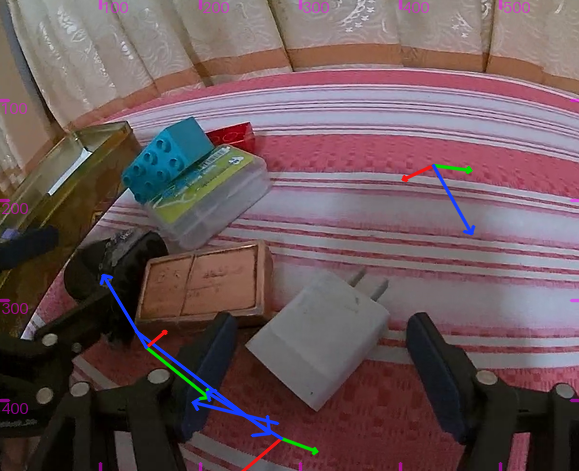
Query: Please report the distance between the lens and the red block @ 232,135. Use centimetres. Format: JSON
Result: {"answer_cm": 22.6}
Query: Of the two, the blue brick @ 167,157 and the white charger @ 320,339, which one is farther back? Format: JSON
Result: {"answer": "blue brick"}
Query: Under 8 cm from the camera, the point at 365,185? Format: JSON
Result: {"answer": false}
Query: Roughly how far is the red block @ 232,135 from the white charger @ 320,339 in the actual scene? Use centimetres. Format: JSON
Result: {"answer_cm": 18.0}
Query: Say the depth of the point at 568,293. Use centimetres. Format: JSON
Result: {"answer_cm": 9.8}
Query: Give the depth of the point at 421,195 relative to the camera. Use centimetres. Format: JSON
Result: {"answer_cm": 16.4}
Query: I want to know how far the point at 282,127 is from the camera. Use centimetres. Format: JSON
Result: {"answer_cm": 25.7}
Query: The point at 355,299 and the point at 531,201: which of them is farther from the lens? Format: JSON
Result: {"answer": "point at 531,201"}
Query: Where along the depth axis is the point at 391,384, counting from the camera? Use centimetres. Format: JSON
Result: {"answer_cm": 10.3}
